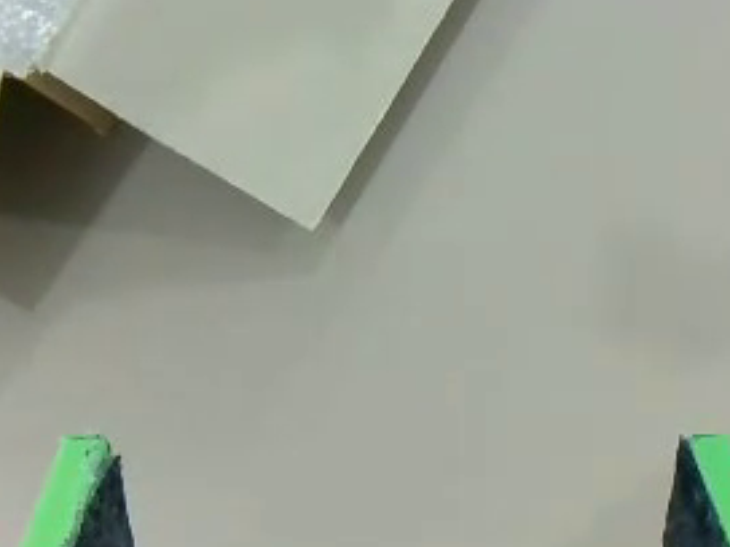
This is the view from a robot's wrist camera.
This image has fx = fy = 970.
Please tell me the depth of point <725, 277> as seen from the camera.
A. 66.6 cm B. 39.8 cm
B
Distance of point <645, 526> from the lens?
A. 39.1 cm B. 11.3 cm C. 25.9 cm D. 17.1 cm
A
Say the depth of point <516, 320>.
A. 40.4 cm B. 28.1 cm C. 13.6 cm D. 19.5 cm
A
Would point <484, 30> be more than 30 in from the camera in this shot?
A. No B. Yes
A
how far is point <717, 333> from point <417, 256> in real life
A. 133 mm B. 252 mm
A
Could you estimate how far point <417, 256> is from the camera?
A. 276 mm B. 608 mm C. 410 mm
C
